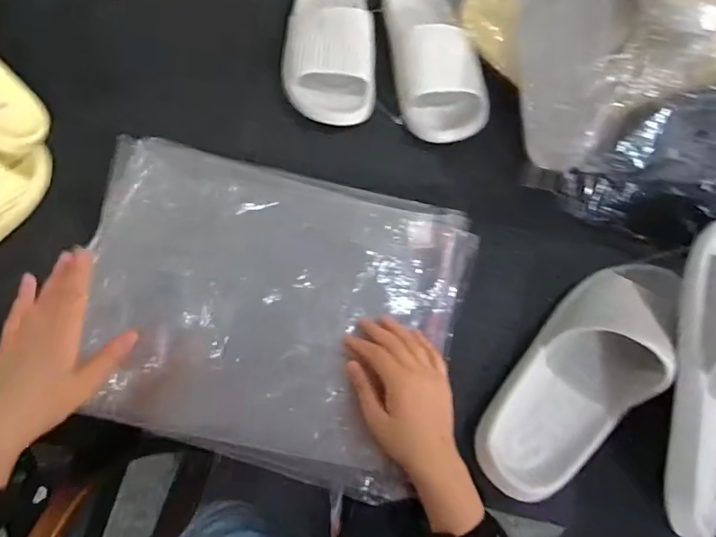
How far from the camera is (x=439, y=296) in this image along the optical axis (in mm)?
515

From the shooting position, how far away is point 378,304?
51.8 centimetres

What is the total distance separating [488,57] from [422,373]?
0.42 metres

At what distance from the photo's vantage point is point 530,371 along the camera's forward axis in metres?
0.48

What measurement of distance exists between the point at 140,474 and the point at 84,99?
2.783ft

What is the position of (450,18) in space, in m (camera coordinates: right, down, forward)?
(0.125, -0.339, 0.655)

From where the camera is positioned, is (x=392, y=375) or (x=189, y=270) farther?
(x=189, y=270)

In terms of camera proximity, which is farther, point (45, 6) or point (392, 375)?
point (45, 6)

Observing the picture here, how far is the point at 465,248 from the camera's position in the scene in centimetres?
52.7

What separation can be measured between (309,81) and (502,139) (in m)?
0.25

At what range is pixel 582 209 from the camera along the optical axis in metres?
0.56

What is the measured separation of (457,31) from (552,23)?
0.12m

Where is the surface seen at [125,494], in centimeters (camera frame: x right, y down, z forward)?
(-54.6, 53.0, 113.7)

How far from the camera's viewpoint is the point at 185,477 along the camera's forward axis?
45.15 inches

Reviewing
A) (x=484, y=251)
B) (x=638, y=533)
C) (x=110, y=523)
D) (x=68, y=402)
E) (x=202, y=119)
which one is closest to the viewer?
(x=68, y=402)

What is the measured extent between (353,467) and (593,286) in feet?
1.00

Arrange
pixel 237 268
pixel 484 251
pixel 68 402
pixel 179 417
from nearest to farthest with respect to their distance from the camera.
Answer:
1. pixel 68 402
2. pixel 179 417
3. pixel 237 268
4. pixel 484 251

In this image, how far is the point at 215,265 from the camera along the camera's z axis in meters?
0.51

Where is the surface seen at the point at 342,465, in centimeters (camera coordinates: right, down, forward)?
(-1.4, 18.4, 45.2)

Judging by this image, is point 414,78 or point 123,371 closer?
point 123,371

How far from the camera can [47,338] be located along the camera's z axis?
394mm

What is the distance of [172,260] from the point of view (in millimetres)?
513

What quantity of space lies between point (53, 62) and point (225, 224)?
52.1cm
